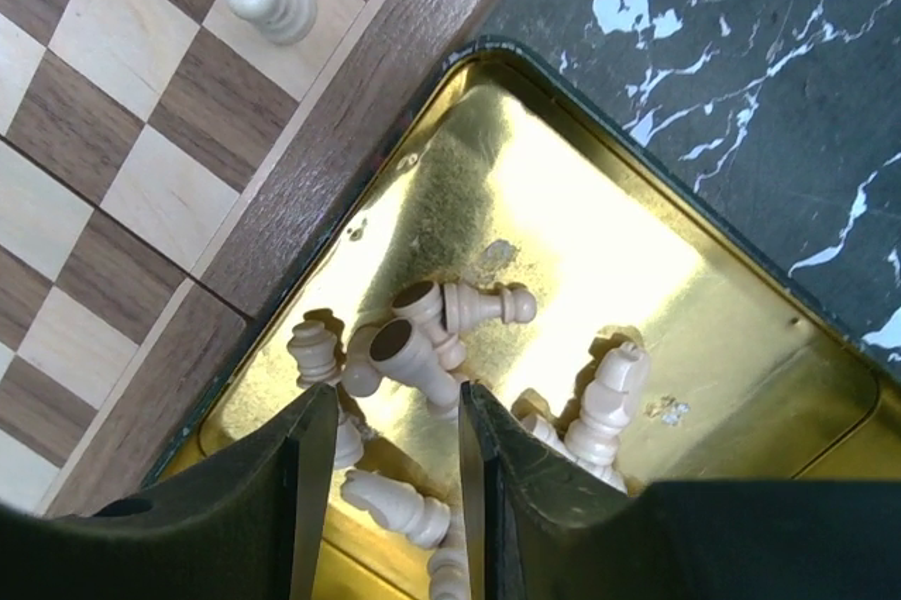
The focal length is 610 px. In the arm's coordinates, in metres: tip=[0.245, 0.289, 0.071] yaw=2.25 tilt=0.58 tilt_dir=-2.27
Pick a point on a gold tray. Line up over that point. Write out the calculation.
Gold tray: at (509, 197)
Spot straight below the gripper: (405, 362)
Gap right in the picture ~ 0.028 m
Gap up in the picture ~ 0.042 m
Picture right, in the arm's axes = (cos(yaw), sin(yaw)) = (cos(2.25), sin(2.25)) = (-0.628, 0.778)
Picture up, in the arm's axes = (-sin(yaw), cos(yaw)) = (-0.778, -0.628)
Move = gap right * picture right + gap up * picture up = 0.028 * (-0.628, 0.778) + 0.042 * (-0.778, -0.628) = (-0.050, -0.005) m
Target = tip + move = (0.245, 0.289) + (-0.050, -0.005) = (0.195, 0.284) m
Length of the move = sqrt((-0.050)**2 + (-0.005)**2) = 0.050 m
Lined up to begin with (within 0.02 m)? 0.050 >= 0.02, so no
